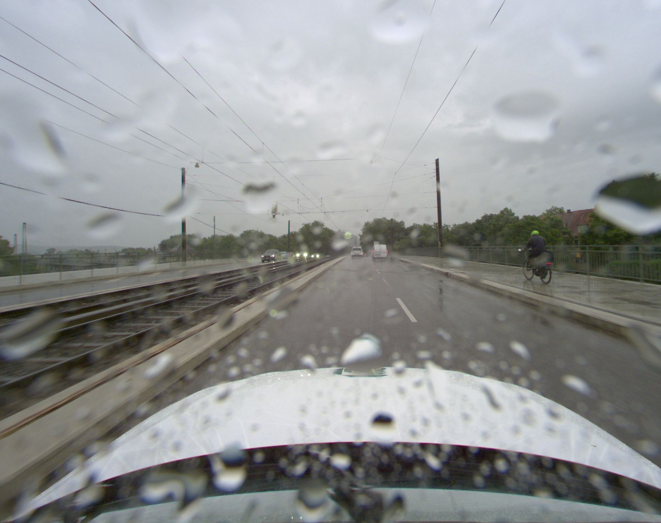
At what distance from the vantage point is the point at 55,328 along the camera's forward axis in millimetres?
6483

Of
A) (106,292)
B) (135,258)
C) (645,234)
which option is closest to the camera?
(106,292)

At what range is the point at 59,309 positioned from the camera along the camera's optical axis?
9.17 metres

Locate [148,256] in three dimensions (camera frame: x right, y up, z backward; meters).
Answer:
(-17.54, 0.59, -33.18)

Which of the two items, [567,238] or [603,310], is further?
[567,238]

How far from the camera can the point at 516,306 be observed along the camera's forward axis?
7775 mm

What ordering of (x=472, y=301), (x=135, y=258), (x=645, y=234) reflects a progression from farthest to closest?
(x=645, y=234)
(x=135, y=258)
(x=472, y=301)

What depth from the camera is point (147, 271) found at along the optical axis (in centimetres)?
2587

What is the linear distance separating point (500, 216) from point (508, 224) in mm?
3172

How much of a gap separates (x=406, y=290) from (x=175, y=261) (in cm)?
3311

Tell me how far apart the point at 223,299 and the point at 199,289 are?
2.16 meters

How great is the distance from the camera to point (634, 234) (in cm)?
5019

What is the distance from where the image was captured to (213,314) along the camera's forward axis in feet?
25.3

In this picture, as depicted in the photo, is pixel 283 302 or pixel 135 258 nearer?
pixel 283 302

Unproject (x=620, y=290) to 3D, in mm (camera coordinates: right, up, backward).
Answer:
(7921, -793, -8303)

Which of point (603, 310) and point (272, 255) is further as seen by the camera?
point (272, 255)

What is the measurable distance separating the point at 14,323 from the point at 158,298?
2.82 m

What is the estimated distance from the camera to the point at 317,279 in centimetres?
1523

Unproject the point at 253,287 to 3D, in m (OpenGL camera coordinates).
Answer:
(-2.87, -0.94, -12.75)

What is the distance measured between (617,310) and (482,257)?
18342 mm

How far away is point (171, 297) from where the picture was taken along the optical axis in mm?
10138

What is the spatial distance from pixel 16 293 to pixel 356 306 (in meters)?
17.2

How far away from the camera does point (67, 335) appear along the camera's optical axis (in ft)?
19.7
